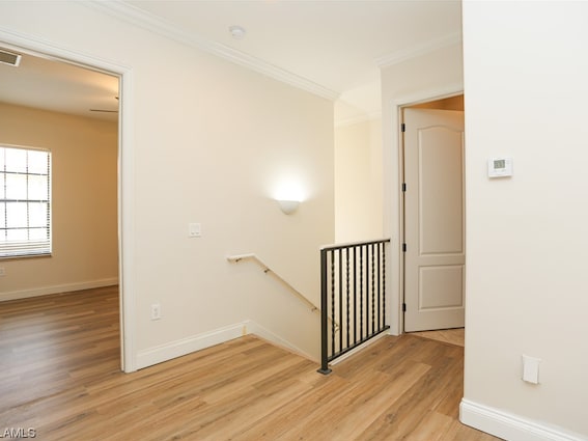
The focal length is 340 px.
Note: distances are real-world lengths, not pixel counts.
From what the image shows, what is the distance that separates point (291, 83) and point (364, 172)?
2.28m

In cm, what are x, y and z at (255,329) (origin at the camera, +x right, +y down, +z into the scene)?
(-40, 115, 357)

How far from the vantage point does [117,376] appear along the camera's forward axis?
2.58m

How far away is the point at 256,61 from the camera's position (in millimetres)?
3472

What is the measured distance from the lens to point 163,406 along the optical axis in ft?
7.13

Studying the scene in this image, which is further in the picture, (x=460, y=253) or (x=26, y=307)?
(x=26, y=307)

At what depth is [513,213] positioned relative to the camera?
1.77m

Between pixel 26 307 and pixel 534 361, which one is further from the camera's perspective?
pixel 26 307

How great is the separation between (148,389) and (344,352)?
153cm

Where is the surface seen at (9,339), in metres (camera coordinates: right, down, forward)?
(-2.80, 1.17, 3.38)

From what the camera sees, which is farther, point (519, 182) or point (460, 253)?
point (460, 253)

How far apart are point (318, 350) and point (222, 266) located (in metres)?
1.92

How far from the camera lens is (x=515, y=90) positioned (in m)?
1.75

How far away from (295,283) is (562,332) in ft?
9.03

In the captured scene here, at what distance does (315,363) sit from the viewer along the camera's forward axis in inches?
108

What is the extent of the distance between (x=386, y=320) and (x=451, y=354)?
2.38ft

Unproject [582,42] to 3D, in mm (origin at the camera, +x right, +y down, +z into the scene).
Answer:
(1356, -839, 1571)

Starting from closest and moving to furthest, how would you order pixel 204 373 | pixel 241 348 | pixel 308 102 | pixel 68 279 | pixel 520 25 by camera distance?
1. pixel 520 25
2. pixel 204 373
3. pixel 241 348
4. pixel 308 102
5. pixel 68 279

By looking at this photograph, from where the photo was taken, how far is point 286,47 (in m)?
3.22

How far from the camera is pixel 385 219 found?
3.56 m

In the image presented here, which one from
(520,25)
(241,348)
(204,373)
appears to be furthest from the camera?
(241,348)

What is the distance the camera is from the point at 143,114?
271 cm

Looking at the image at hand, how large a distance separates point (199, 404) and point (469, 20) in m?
2.81
